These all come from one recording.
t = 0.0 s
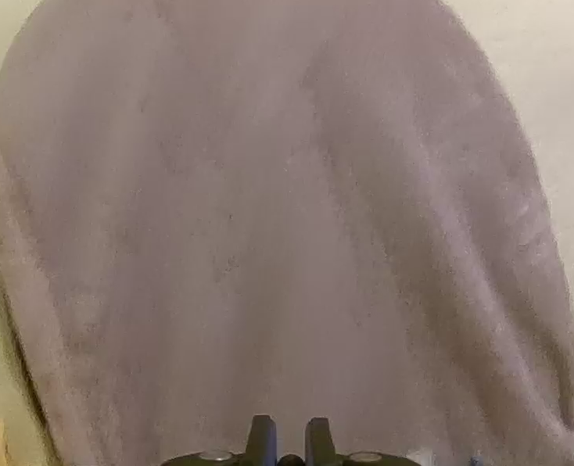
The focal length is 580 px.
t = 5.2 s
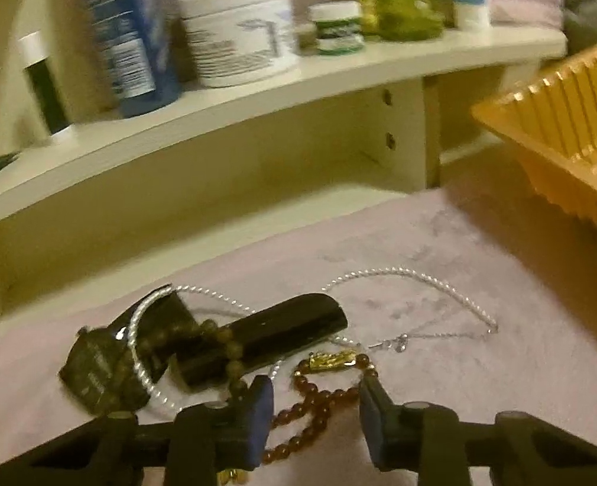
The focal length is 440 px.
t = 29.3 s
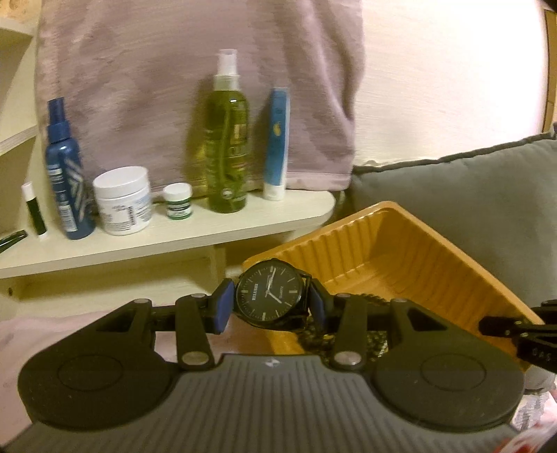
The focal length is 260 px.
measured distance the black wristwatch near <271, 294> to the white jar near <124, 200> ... 182mm.
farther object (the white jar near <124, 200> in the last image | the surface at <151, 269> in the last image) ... The surface at <151, 269> in the last image.
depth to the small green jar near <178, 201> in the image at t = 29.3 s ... 266mm.
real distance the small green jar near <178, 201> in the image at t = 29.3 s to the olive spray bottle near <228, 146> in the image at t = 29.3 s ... 78mm.
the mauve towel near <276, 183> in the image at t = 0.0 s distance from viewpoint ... 363mm.
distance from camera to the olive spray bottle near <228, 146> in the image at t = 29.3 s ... 258mm.
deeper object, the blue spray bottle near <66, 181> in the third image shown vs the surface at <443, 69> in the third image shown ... The surface at <443, 69> in the third image shown.
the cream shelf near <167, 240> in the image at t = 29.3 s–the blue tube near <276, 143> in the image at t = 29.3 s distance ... 163mm.
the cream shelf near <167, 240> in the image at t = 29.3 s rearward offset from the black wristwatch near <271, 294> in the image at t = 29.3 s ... 111mm.
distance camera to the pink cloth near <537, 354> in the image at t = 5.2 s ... 165mm.
